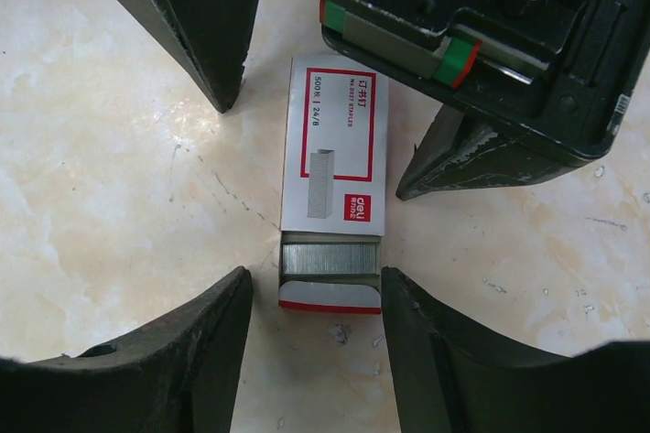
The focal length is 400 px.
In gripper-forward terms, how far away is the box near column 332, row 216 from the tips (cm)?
1.6 cm
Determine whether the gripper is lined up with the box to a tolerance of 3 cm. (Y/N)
Y
